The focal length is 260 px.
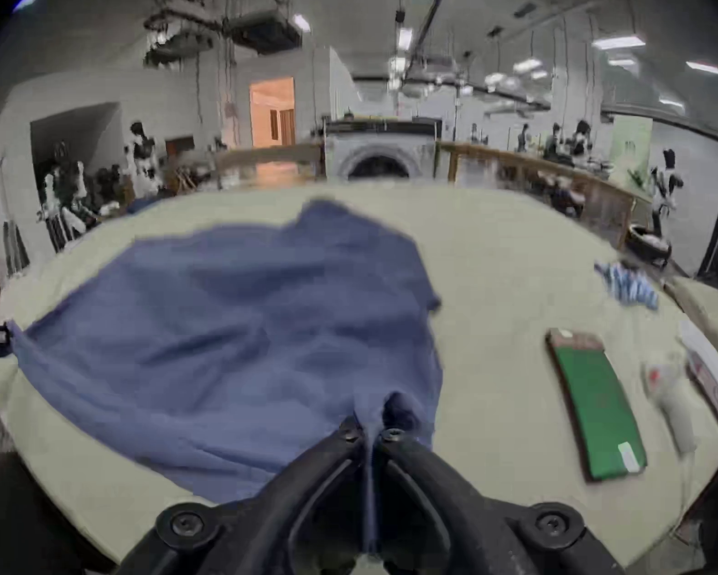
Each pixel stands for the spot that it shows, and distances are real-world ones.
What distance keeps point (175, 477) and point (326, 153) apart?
1458 mm

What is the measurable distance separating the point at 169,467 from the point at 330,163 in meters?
1.456

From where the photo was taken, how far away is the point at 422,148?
4.047 feet

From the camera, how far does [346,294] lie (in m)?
0.256

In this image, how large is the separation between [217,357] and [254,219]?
0.461 metres

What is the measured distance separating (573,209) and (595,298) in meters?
4.145

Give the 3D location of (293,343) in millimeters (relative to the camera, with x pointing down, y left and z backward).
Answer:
(39, 47, -176)

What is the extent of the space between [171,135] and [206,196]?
5.336 metres

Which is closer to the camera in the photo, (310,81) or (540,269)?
(540,269)

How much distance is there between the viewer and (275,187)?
3.045 ft

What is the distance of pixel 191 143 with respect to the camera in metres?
4.293

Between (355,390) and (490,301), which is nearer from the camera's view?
(355,390)

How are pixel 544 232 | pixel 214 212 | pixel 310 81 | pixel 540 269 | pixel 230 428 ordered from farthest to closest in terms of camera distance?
pixel 310 81
pixel 214 212
pixel 544 232
pixel 540 269
pixel 230 428

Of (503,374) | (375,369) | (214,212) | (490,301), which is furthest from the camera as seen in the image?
(214,212)

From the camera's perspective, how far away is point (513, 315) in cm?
25.6

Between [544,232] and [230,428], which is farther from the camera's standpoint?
[544,232]

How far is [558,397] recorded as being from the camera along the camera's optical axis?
163 millimetres

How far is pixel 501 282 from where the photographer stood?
12.25 inches

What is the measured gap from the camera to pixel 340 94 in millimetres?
5638

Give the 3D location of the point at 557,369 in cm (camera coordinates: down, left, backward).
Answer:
(7.4, -18.6, -18.7)

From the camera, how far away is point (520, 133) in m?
4.877

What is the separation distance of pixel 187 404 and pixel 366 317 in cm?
13.7

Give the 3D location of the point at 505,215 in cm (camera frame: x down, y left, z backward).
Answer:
(-19.1, -37.5, -58.5)
